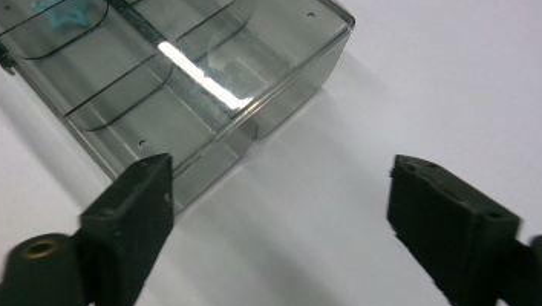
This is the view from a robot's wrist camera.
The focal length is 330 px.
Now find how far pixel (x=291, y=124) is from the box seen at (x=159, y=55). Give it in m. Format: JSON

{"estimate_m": 0.086}

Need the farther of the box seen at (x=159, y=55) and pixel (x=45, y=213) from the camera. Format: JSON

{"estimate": "box seen at (x=159, y=55)"}

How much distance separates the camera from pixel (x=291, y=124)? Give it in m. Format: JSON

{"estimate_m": 0.182}

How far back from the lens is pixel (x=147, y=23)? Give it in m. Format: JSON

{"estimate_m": 0.196}

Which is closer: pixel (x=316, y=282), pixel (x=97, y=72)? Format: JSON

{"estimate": "pixel (x=316, y=282)"}

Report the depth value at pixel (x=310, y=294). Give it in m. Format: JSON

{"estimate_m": 0.150}

